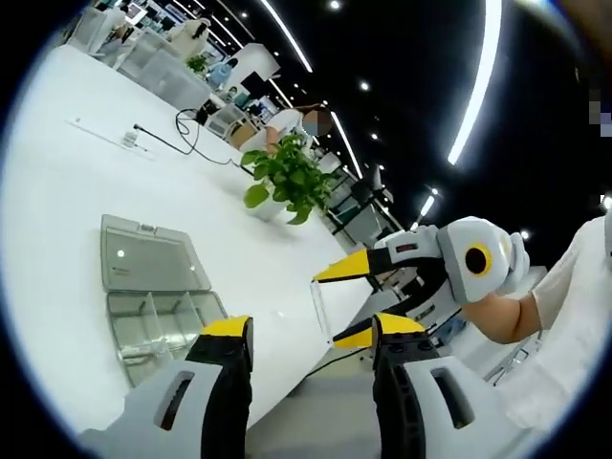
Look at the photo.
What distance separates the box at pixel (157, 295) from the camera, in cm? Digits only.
18
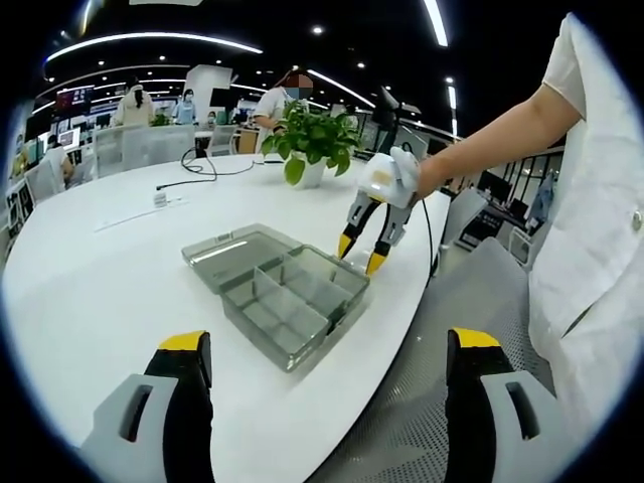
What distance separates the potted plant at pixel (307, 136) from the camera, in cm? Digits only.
65
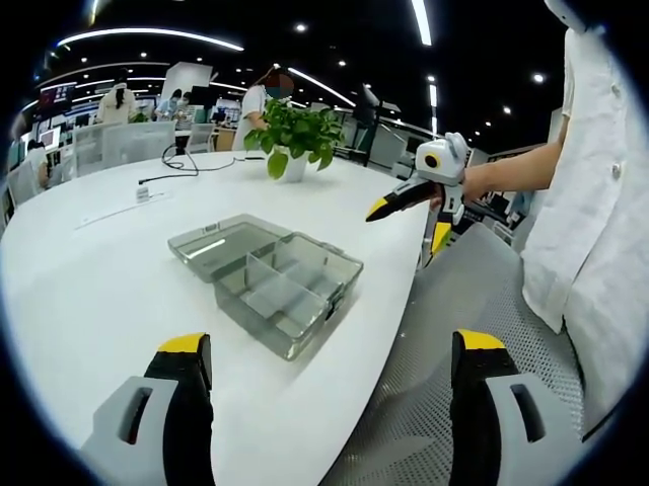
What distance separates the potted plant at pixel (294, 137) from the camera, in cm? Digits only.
64
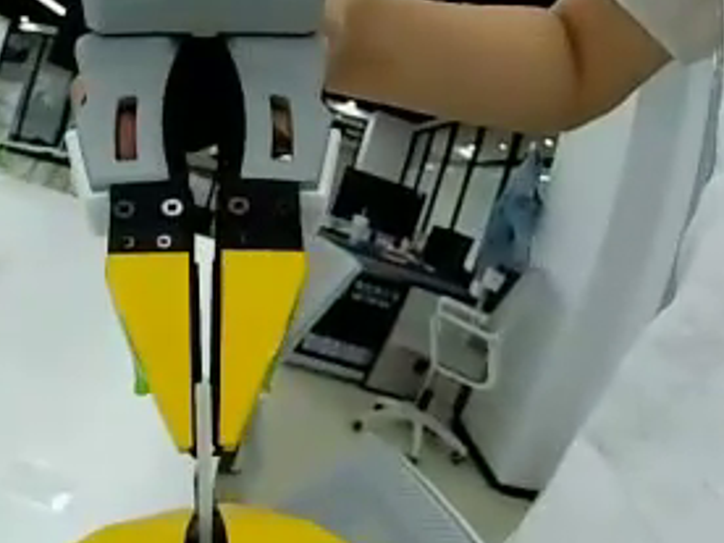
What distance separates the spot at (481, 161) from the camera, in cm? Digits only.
514
